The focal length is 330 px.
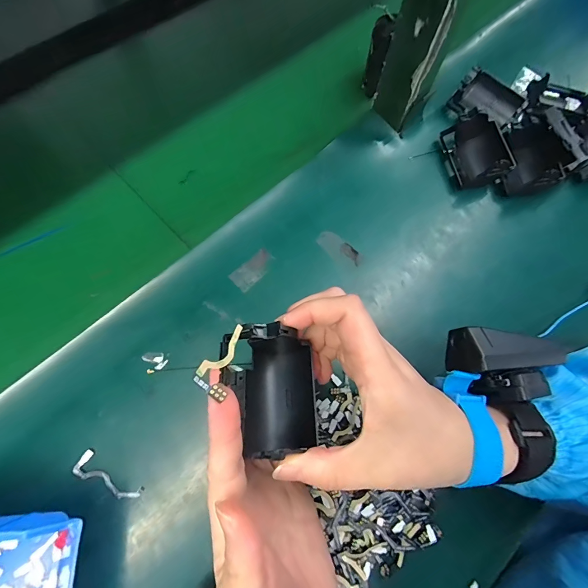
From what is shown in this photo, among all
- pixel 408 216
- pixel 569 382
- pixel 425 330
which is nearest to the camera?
pixel 569 382

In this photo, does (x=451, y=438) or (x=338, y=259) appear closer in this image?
(x=451, y=438)

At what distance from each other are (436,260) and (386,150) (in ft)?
0.440

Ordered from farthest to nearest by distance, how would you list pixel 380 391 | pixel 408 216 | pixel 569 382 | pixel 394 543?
pixel 408 216
pixel 394 543
pixel 569 382
pixel 380 391

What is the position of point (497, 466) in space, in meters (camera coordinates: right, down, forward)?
(0.115, 0.097, 0.186)

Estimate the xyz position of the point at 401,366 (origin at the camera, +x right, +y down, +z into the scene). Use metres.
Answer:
(0.059, 0.040, 0.182)

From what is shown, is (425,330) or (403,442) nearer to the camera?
(403,442)

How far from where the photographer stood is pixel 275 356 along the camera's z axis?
0.697ft

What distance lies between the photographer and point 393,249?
32.6cm

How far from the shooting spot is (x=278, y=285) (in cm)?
30.8

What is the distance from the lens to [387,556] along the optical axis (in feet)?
0.795

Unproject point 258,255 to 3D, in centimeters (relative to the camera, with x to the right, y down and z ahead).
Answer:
(-3.4, -3.6, 31.3)

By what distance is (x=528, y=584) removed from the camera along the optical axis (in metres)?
0.219

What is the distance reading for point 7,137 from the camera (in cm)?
40.0

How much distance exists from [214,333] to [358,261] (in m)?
0.151

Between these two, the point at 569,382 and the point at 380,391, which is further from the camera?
the point at 569,382

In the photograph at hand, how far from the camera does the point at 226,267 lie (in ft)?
1.007

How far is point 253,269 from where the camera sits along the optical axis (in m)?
0.309

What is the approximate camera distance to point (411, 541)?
247 millimetres

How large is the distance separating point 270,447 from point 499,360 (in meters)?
0.147

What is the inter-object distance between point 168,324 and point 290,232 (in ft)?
0.467

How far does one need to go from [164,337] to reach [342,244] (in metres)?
0.186

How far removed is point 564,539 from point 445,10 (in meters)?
0.396
